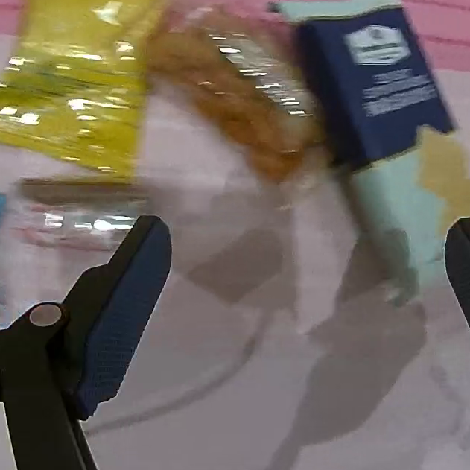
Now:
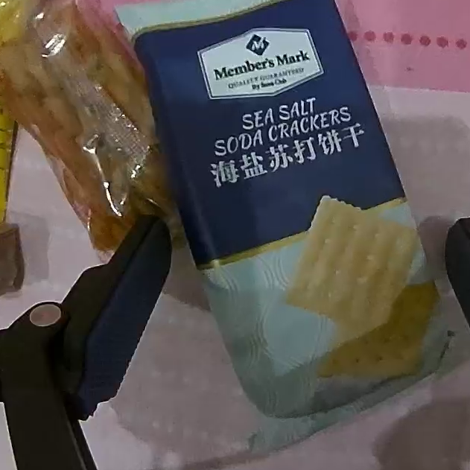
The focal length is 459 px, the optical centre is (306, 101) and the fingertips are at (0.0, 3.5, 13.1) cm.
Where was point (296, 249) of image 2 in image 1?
[413, 156]
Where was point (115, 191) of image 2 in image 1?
[287, 132]
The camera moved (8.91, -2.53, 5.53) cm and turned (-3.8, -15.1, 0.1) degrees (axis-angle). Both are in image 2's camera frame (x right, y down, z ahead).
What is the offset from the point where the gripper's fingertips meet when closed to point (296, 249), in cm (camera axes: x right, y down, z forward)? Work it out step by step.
Same point in image 1: (413, 156)
Lens distortion: small
Without the rotation = (413, 156) rotated by (3.8, 15.1, -0.1) degrees = (551, 129)
Disparity in x = 551 - 296 = 255 px
Pixels from centre = 551 - 306 = 245 px
Depth = (focal length · move right - pixels from centre · move ahead) / disparity = (459 · 8.91 - 245 · 5.53) / 255 = (4089.69 - 1354.85) / 255 = 2734.84 / 255 = 10.7 cm
Right of the camera ≈ -0.2 cm
Down from the camera ≈ 3.6 cm
From the fingertips = (right, down, depth) - fingertips = (-0.2, 3.6, 10.7) - (0.0, 3.5, 13.1) = (-0.2, 0.1, -2.4) cm
Would closing now pinch that exact spot? yes
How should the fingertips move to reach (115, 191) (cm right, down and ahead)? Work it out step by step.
Same point in image 1: (287, 132)
Lens distortion: large, but it has little effect on this depth
Without the rotation = (287, 132) rotated by (3.8, 15.1, -0.1) degrees = (410, 102)
Disparity in x = 410 - 115 = 295 px
Pixels from centre = 410 - 306 = 104 px
Depth = (focal length · move right - pixels from centre · move ahead) / disparity = (459 · 8.91 - 104 · 5.53) / 295 = (4089.69 - 575.12) / 295 = 3514.57 / 295 = 11.9 cm
Right of the camera ≈ -5.3 cm
Down from the camera ≈ 2.5 cm
From the fingertips = (right, down, depth) - fingertips = (-5.3, 2.5, 11.9) - (0.0, 3.5, 13.1) = (-5.3, -1.0, -1.2) cm
Would closing now pinch that exact spot? no
